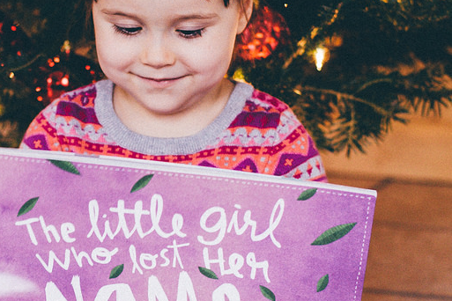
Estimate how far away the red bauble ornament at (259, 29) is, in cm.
176.3
